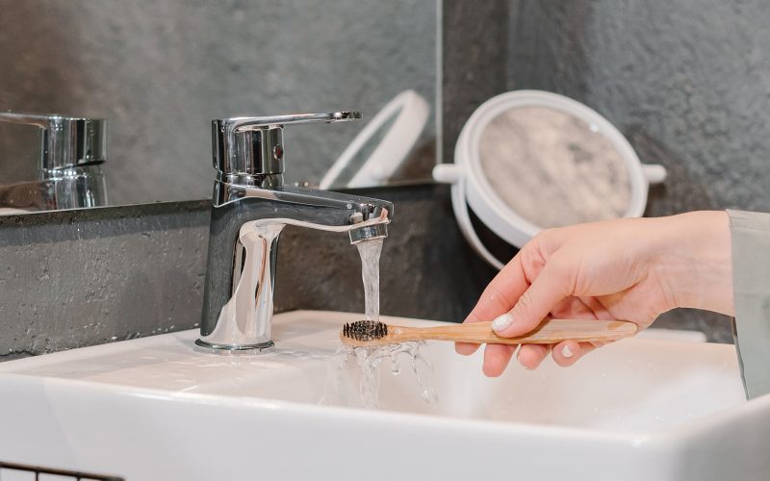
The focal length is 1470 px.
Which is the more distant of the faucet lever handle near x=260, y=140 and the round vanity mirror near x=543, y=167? The round vanity mirror
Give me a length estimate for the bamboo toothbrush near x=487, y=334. ~18.0 centimeters
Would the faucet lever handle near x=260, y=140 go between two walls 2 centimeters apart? No
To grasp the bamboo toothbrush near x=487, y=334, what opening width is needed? ~1.2 centimeters
